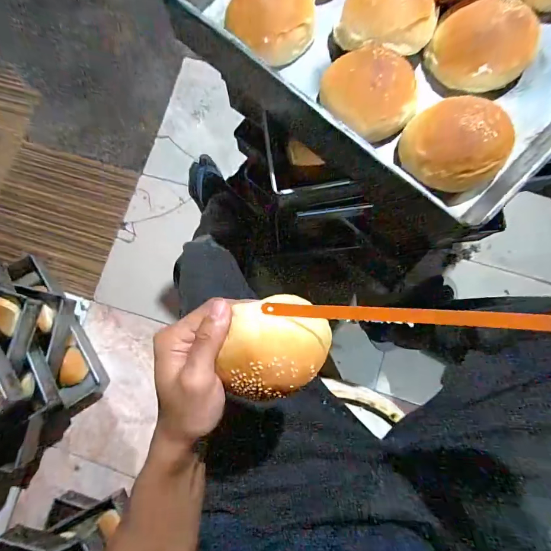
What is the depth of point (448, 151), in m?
0.30
